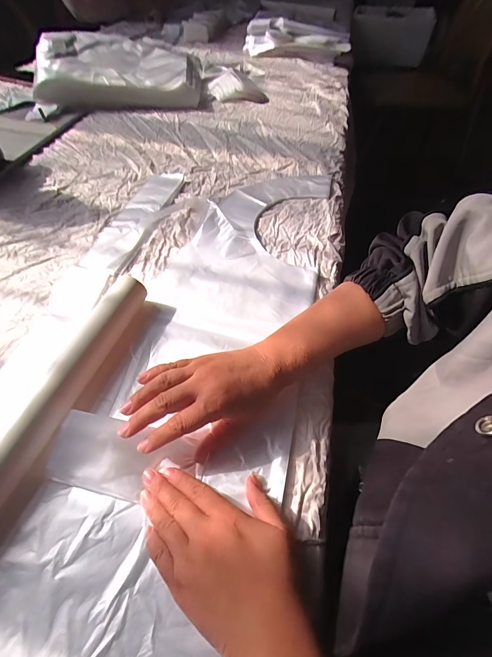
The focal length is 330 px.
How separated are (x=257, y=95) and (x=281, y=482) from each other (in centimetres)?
88.6

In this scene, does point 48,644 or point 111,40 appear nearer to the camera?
point 48,644

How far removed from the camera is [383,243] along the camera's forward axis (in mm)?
322

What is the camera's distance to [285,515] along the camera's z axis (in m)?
0.275

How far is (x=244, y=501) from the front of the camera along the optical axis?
0.915 feet

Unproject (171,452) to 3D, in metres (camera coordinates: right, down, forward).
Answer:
(-0.069, 0.115, 0.303)

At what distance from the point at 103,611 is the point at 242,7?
217.2cm

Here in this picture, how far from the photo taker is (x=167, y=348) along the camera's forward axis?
376 millimetres

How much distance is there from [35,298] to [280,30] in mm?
1175

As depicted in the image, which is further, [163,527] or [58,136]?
[58,136]

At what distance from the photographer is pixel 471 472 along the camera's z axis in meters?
0.126

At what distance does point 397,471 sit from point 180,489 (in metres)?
0.170

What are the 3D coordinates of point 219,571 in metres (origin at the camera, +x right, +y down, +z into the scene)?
(-0.018, 0.160, 0.215)

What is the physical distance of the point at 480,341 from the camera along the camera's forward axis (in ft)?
0.722

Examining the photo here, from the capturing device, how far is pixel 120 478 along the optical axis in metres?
0.284

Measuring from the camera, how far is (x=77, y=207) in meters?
0.535

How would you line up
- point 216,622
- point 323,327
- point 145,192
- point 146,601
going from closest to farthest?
point 216,622, point 146,601, point 323,327, point 145,192

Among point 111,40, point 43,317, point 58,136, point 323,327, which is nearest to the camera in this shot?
point 323,327

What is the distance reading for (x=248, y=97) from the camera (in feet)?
2.622

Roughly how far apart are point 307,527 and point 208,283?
29.8 centimetres

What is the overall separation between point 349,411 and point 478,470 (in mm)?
408

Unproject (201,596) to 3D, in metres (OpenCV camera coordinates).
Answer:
(-0.029, 0.172, 0.210)

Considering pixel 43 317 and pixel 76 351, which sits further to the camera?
pixel 43 317
